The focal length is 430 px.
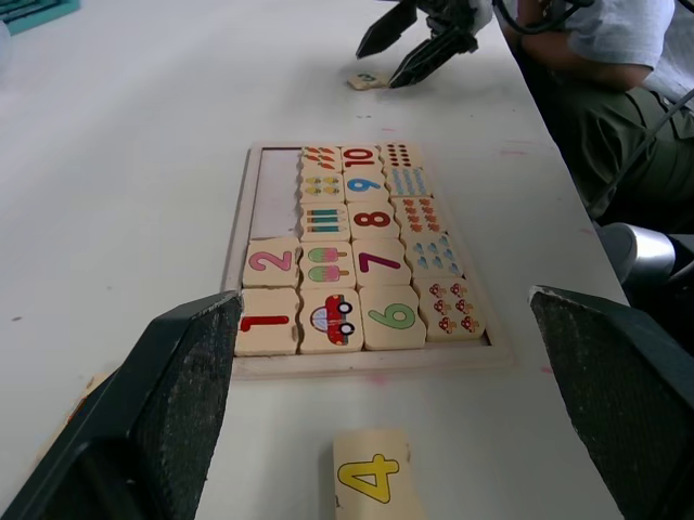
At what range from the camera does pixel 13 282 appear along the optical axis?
206 mm

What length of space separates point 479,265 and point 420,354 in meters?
0.072

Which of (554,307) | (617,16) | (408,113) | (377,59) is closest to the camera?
(554,307)

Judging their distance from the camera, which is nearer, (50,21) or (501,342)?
(501,342)

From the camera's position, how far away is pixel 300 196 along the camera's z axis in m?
0.266

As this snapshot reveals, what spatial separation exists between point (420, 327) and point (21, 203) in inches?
9.75

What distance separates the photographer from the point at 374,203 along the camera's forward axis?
0.262 m

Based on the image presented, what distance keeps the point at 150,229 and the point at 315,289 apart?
10.9cm

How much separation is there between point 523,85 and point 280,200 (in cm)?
31.5

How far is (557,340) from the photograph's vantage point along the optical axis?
0.090 m

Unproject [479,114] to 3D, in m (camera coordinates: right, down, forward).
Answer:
(0.116, -0.130, 0.375)

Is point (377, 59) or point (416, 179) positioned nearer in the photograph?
point (416, 179)

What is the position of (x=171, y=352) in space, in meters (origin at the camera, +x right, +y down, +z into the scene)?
(-0.027, 0.014, 0.065)

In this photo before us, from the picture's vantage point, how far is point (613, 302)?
0.080 metres

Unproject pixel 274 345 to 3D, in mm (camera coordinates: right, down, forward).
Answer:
(-32, 36, 180)

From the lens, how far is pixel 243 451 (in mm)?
152

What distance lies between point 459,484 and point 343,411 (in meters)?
0.048

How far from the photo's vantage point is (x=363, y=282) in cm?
21.1

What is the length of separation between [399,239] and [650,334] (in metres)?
0.173

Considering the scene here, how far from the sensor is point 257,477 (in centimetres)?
14.5

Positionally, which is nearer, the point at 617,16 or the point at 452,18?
the point at 452,18

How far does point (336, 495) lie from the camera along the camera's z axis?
0.457ft

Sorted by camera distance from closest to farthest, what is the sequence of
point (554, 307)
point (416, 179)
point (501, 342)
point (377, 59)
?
point (554, 307) → point (501, 342) → point (416, 179) → point (377, 59)
